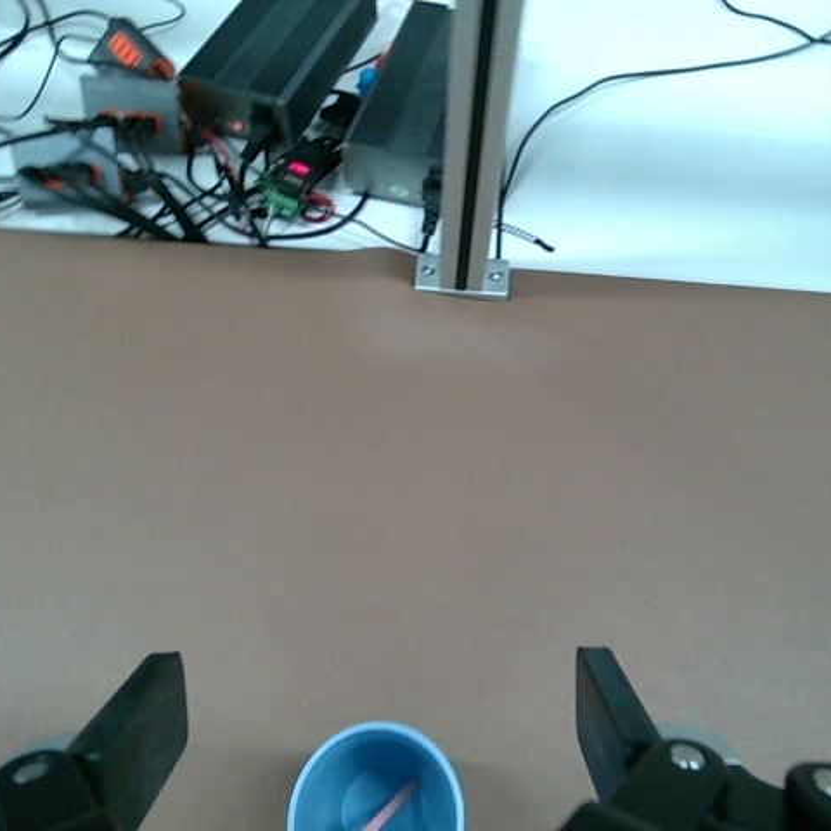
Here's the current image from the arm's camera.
### Find: distance between gripper tips and the blue cup. I need it in cm. Leave out the unit.
24.5

